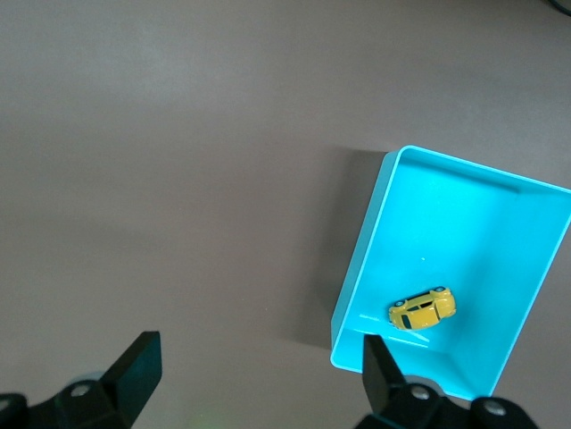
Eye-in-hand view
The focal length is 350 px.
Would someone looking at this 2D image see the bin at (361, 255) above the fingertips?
yes
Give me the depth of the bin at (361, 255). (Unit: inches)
18.1
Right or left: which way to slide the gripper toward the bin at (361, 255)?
right
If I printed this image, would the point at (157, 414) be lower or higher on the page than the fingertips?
lower
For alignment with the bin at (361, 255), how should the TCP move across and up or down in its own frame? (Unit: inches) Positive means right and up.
4.4, -1.1
